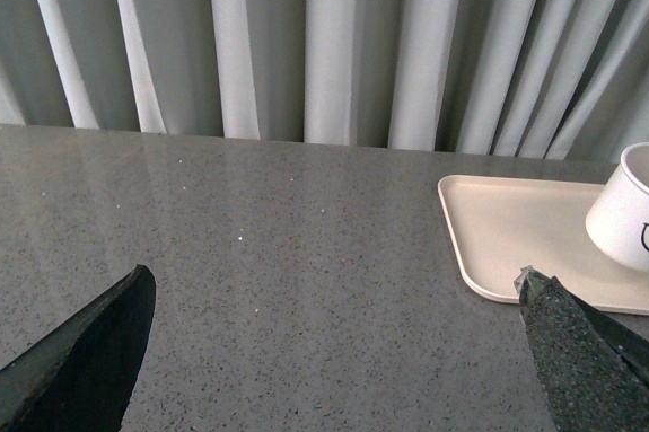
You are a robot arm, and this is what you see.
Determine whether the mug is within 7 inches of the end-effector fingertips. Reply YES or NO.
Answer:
NO
